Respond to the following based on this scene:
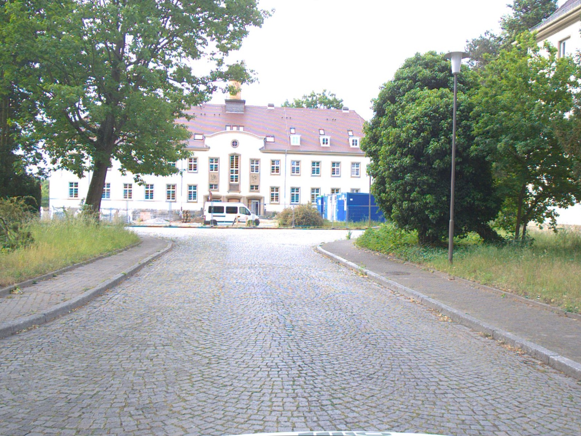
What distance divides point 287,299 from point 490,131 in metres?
9.93

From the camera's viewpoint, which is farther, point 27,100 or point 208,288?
point 27,100

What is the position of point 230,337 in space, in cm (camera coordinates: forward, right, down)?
(732, -75, 141)

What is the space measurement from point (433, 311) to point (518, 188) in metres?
12.0

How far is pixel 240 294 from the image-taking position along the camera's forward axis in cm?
1108

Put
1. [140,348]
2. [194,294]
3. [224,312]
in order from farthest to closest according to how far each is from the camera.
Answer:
[194,294]
[224,312]
[140,348]

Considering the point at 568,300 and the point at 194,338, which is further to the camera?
the point at 568,300

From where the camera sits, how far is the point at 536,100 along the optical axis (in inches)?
676

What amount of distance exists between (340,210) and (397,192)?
124ft

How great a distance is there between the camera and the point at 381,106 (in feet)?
66.7

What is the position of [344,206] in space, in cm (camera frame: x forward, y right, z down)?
(5605, 517, -101)

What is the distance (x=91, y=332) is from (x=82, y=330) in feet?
0.65

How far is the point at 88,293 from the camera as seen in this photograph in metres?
11.1

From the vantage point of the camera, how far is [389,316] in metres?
9.07

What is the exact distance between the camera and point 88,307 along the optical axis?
10.2 meters

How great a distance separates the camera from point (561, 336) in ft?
25.0

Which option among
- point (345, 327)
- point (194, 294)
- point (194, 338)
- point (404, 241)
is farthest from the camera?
point (404, 241)

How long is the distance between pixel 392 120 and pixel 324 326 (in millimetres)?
12947

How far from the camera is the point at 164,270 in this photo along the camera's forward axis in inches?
645

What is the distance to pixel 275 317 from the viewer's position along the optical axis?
8.68 meters

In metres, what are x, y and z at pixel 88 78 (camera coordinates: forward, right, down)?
(29.63, -10.04, -6.63)

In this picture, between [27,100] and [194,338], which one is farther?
[27,100]

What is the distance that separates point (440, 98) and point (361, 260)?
18.3 feet
